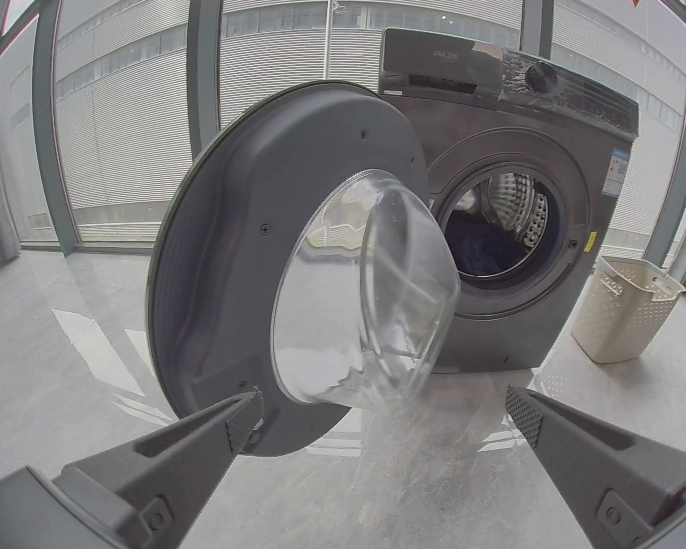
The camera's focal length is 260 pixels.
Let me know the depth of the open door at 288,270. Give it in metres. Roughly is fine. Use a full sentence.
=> The z-distance from the camera to the open door at 288,270 is 0.19 metres.
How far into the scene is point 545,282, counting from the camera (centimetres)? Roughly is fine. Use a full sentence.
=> From the viewpoint of this photo, point 545,282 is 52 centimetres away.
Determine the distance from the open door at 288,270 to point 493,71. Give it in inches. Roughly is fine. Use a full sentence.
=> Point 493,71 lies at a distance from the open door at 288,270 of about 18 inches.
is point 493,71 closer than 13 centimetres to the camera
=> no
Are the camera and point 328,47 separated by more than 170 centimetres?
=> no
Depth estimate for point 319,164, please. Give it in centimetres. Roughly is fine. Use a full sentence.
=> Measured from the camera, point 319,164 is 18 centimetres away.
